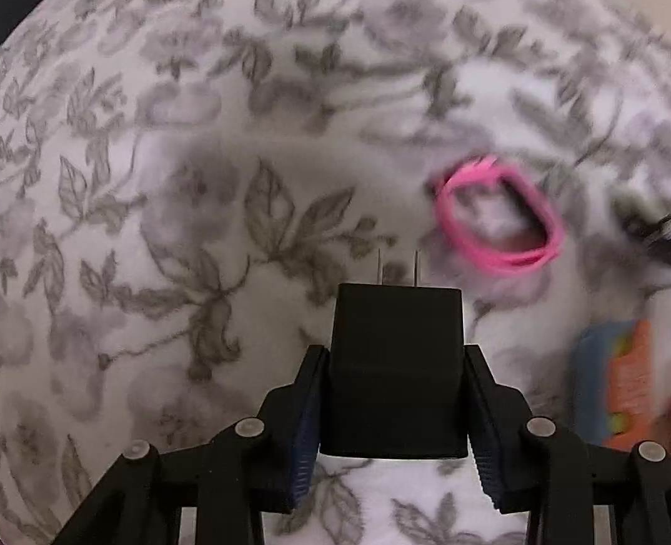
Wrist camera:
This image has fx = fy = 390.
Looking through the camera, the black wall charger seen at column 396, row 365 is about 0.103 m away.
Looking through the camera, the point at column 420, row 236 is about 0.181 m away.
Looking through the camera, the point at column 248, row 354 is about 0.173 m away.
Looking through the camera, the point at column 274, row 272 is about 0.182 m away.
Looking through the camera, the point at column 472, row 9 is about 0.223 m away.
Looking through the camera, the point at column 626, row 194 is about 0.174 m away.
